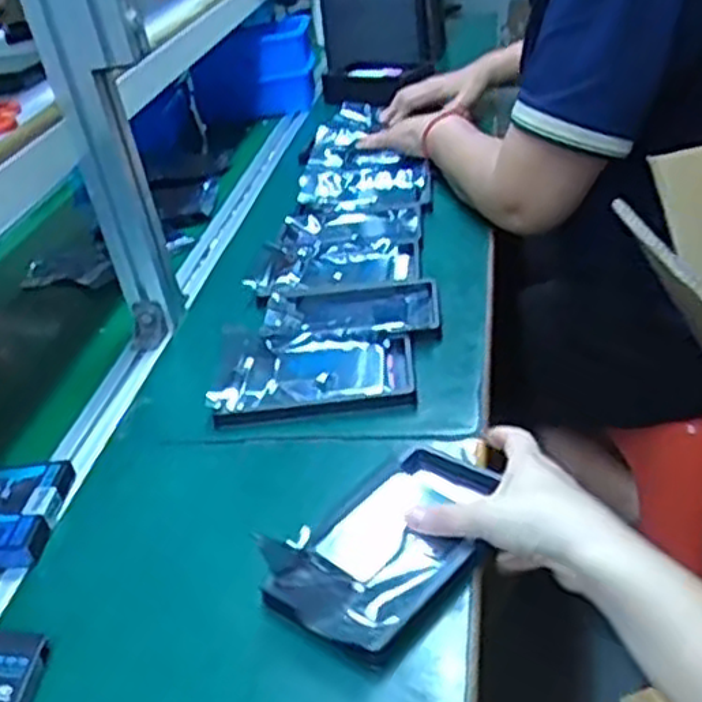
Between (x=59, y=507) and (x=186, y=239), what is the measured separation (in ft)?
1.594

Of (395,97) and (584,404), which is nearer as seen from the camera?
(584,404)

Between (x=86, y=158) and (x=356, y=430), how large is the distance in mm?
340

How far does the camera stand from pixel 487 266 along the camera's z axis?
0.874m

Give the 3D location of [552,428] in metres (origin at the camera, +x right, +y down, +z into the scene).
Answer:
(0.251, 0.097, 1.097)

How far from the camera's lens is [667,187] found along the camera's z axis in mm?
727

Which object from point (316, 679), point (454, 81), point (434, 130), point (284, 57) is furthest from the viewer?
point (284, 57)

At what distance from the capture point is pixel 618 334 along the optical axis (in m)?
0.946

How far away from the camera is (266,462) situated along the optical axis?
63.7 centimetres

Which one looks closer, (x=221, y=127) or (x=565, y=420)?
(x=565, y=420)

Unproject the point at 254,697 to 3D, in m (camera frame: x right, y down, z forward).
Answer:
(-0.052, 0.187, 0.463)

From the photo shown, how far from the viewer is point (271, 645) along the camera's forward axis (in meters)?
0.491

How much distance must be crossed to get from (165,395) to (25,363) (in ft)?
2.830

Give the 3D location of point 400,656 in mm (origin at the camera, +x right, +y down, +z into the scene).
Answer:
(27, 167, 473)

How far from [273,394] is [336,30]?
3.202 ft

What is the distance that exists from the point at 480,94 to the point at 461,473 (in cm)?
76.5

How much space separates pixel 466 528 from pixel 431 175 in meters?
0.621

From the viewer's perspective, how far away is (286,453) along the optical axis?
646mm

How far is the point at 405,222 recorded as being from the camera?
3.120 ft

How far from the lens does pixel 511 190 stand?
873mm

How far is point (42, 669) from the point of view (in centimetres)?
49.1

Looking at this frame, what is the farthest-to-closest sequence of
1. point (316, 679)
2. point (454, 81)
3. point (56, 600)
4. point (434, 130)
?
point (454, 81) → point (434, 130) → point (56, 600) → point (316, 679)

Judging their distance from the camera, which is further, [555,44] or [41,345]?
[41,345]
